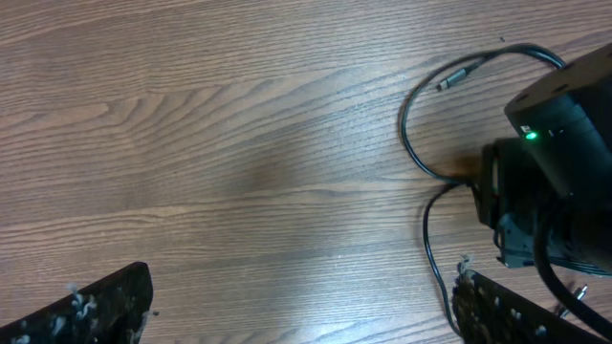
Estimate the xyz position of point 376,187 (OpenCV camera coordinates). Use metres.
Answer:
(0.075, 0.017, 0.341)

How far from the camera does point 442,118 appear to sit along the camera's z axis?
0.33m

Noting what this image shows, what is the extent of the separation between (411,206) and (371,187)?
0.161 ft

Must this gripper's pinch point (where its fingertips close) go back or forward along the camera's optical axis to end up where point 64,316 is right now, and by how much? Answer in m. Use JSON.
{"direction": "back", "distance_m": 0.033}

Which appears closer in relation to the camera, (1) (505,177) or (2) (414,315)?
(1) (505,177)

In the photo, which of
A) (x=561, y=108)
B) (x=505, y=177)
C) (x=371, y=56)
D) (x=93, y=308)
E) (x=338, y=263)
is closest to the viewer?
(x=93, y=308)

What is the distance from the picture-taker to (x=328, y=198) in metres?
0.34

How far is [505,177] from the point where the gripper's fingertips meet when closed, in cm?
20.4

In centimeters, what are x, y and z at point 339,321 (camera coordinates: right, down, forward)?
(3.7, 17.3, 35.8)

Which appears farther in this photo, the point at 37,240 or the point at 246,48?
the point at 37,240

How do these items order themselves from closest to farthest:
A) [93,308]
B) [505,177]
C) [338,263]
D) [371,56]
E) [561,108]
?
[93,308]
[561,108]
[505,177]
[371,56]
[338,263]

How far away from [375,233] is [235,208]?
15.8 cm

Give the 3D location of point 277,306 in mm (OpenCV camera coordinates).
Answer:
(-34, 155, 359)

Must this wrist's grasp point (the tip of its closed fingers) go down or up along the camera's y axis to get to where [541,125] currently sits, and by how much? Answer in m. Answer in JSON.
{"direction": "up", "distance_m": 0.055}

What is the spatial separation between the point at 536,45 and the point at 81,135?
503mm

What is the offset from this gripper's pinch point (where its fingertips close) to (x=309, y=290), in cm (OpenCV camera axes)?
(0.3, 10.2, 26.1)

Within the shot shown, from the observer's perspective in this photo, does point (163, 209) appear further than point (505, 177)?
Yes

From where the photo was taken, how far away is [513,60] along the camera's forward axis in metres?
0.32

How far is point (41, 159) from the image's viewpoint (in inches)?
13.92

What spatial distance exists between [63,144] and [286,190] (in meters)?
0.26

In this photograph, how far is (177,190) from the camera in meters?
0.35

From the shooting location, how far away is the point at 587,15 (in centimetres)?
31.4

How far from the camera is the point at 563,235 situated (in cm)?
18.0

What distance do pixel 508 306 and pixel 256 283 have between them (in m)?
0.32

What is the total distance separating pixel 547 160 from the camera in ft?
0.49

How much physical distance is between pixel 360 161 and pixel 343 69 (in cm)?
10.1

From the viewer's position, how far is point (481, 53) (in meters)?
0.32
